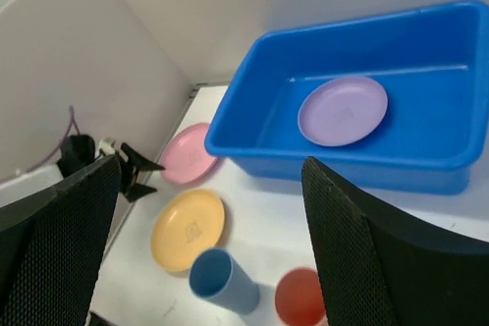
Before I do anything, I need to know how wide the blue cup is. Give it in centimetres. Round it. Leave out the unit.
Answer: 7
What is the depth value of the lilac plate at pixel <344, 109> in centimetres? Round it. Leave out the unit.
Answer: 87
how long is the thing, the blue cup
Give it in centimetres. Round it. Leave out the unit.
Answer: 14
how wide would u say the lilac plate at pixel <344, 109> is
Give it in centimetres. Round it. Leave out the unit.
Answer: 20
